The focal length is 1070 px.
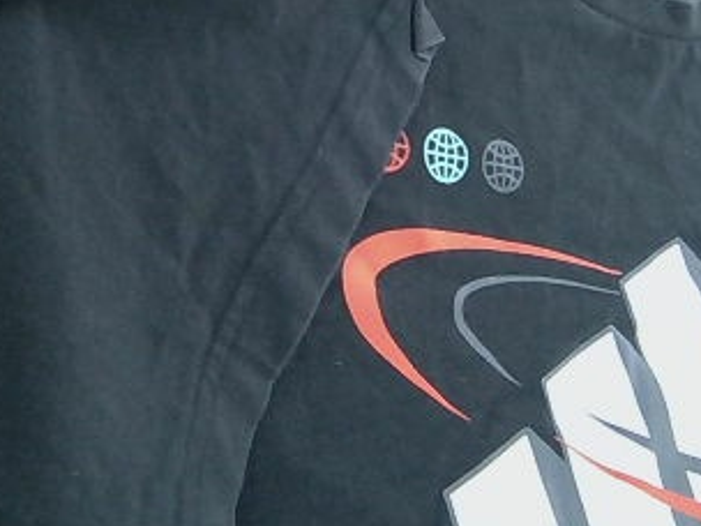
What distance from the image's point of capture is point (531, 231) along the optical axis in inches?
13.96

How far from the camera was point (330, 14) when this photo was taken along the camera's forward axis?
31.6cm

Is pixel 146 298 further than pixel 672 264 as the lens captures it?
No

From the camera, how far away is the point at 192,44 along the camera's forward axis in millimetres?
289

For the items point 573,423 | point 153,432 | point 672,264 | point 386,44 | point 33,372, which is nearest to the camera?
point 33,372

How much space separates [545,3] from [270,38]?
0.11 metres

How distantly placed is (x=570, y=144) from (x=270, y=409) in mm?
146

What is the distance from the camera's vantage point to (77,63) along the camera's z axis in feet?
0.88

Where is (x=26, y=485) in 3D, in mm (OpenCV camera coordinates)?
(-71, 48, 239)

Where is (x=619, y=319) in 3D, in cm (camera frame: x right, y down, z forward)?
(9.2, 1.9, 37.0)

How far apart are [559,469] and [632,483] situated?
3.3cm

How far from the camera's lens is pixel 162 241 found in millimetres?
278

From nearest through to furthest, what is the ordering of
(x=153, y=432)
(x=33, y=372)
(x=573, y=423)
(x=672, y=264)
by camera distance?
(x=33, y=372) → (x=153, y=432) → (x=573, y=423) → (x=672, y=264)

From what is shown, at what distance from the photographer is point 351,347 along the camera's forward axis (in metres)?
0.31

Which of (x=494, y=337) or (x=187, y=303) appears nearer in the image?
(x=187, y=303)

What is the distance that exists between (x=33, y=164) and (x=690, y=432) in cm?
24.5

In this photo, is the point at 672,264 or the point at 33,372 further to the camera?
the point at 672,264

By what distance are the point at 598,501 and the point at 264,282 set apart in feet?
0.46

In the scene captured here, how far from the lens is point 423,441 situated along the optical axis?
320 mm

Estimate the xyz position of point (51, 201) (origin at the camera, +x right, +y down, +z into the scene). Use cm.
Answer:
(-7.2, -1.5, 26.0)

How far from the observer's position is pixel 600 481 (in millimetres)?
356

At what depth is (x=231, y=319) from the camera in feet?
0.94

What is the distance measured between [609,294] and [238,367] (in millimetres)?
145
